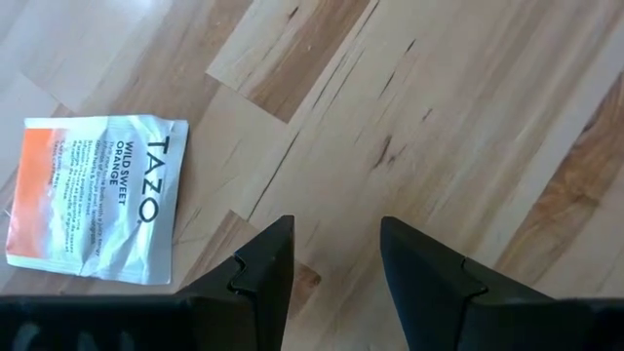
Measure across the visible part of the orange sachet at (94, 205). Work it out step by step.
Actual size ≈ 6.5 cm
Opposite edges: (86, 276), (106, 116)
Apparent size = √((106 - 86)² + (276 - 116)²) = 161 px
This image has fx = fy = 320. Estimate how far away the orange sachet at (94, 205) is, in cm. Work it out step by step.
Distance = focal length × actual size / apparent size = 320 × 6.5 / 161 = 12.9 cm
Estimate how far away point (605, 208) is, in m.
0.10
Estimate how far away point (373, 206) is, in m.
0.11
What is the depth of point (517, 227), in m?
0.10
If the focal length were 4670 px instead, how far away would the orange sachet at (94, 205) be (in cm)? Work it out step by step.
Distance = focal length × actual size / apparent size = 4670 × 6.5 / 161 = 188.5 cm
